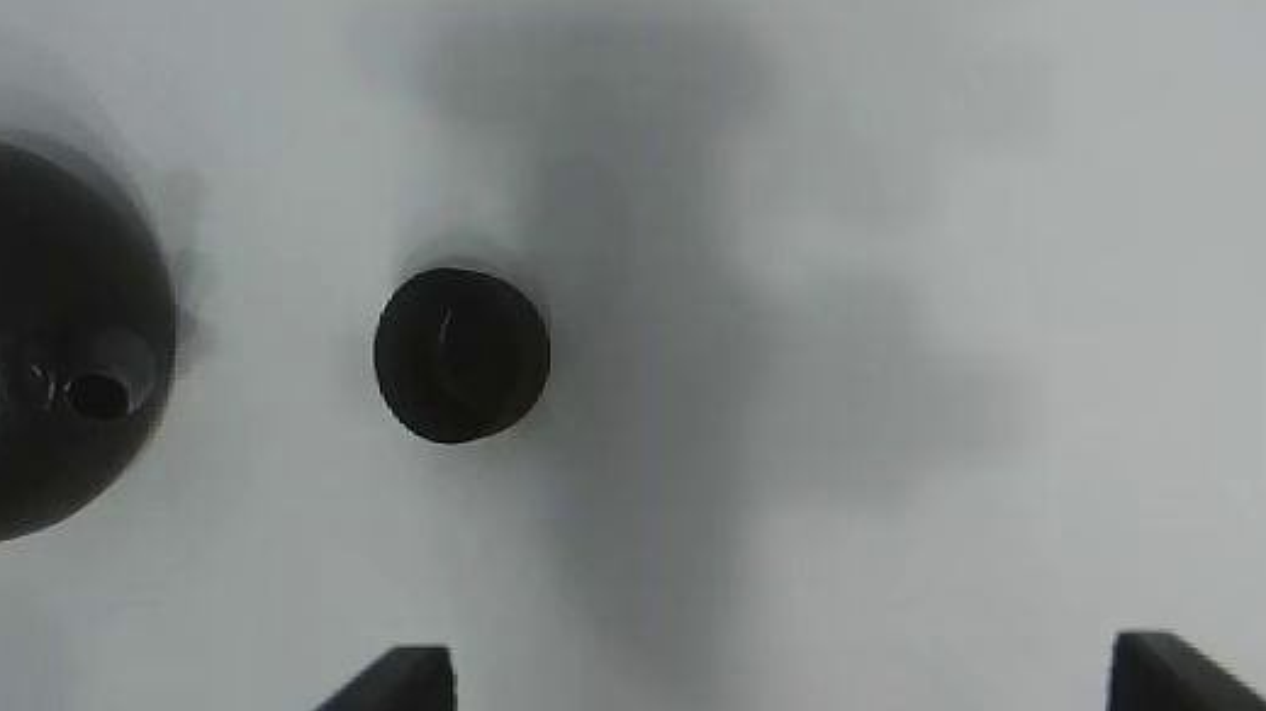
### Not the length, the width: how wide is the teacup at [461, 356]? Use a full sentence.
The width across the teacup at [461, 356] works out to 4.4 cm.

